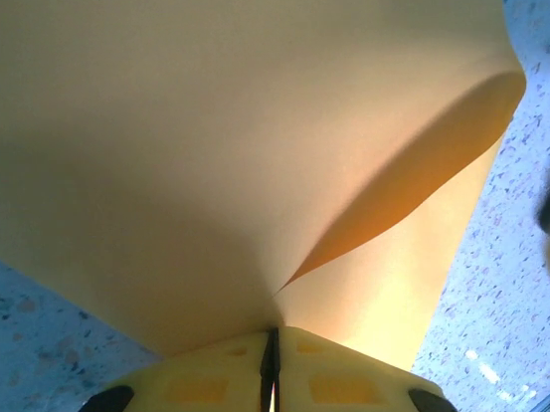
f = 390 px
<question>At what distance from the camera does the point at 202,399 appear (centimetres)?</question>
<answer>6.2</answer>
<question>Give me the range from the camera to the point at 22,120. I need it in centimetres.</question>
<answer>4.8</answer>
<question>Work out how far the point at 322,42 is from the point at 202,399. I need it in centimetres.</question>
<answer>6.2</answer>
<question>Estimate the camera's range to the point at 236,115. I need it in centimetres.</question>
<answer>6.2</answer>
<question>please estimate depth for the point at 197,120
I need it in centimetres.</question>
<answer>6.0</answer>
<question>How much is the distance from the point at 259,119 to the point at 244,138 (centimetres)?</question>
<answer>0.4</answer>
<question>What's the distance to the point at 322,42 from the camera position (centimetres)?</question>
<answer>6.4</answer>
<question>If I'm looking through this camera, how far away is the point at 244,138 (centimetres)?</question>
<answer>6.5</answer>
